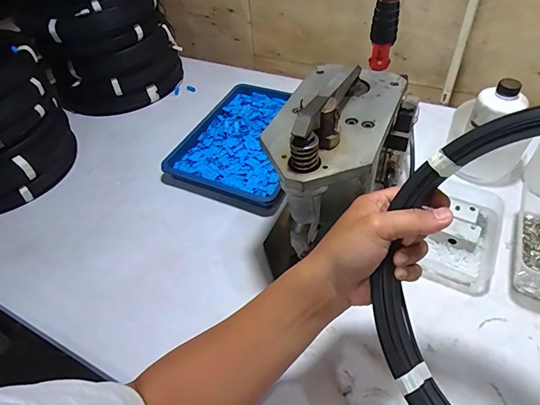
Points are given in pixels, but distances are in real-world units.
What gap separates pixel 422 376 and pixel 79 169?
2.283ft

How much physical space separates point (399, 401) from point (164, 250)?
0.390m

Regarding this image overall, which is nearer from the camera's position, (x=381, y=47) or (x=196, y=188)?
(x=381, y=47)

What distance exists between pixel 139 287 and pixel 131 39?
1.688 ft

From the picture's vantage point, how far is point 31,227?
648mm

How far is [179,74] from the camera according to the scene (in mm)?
910

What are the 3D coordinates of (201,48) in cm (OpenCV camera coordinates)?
(-22.3, -50.2, 118.1)

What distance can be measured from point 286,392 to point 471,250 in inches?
13.25

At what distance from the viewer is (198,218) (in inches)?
25.43

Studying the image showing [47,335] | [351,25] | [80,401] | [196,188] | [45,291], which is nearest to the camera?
[80,401]

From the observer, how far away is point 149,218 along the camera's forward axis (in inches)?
26.49

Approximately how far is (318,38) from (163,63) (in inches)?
15.32

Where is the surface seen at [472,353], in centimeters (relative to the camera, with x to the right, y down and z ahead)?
(24.9, 18.5, 47.4)

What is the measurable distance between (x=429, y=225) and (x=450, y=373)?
26.2cm

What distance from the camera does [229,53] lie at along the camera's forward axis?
110.5 centimetres

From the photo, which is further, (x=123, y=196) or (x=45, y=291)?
(x=123, y=196)

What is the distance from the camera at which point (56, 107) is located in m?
0.718

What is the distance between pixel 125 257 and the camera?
23.93 inches

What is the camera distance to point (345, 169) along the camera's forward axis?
389mm

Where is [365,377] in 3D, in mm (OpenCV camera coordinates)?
(114, 208, 461)

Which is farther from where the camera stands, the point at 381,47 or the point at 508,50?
the point at 508,50

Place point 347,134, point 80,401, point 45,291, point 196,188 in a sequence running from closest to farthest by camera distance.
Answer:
point 80,401
point 347,134
point 45,291
point 196,188

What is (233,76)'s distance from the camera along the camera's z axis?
0.949 meters
